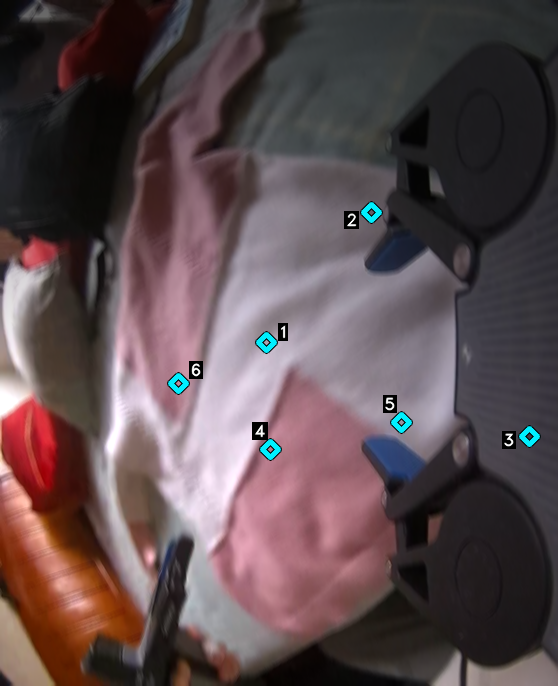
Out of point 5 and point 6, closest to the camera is point 5.
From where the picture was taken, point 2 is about 173 millimeters away.
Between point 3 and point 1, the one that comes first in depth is point 3.
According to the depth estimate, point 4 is 243 millimeters from the camera.
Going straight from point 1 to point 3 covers 206 millimeters.
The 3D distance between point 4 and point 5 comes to 111 millimeters.
